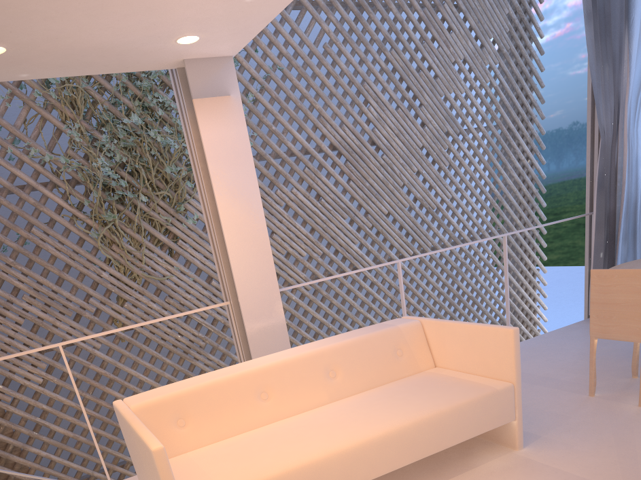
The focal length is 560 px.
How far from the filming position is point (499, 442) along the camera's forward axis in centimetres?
154

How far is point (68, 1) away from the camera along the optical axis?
135cm

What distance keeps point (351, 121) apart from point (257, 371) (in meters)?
4.35

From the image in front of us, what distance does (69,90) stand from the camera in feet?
10.6

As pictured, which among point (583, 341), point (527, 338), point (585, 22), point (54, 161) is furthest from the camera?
point (527, 338)

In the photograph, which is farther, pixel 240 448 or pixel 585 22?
pixel 585 22

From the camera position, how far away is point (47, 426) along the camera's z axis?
2.91 meters

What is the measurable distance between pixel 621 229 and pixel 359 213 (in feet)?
5.94

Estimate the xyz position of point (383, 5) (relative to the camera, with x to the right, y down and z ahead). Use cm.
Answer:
(42, -143, 455)

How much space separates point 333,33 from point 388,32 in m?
0.45

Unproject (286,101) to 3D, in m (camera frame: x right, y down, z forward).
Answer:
(-0.21, -0.78, 4.01)

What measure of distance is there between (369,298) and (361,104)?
6.51 feet

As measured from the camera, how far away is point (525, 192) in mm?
5231

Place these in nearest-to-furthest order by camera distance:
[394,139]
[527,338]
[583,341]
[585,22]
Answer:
[583,341] → [585,22] → [394,139] → [527,338]

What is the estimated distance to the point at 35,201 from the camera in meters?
3.06

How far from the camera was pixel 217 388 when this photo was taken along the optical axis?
147 cm

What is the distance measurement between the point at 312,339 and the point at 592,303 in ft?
7.71

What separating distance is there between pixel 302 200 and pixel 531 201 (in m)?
2.34

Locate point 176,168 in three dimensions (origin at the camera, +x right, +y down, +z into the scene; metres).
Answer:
(-0.79, -0.36, 3.44)

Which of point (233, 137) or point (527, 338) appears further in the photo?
point (527, 338)

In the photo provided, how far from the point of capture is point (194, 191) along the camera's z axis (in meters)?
3.54

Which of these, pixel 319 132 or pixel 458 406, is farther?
pixel 319 132

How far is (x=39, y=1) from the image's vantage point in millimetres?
1320
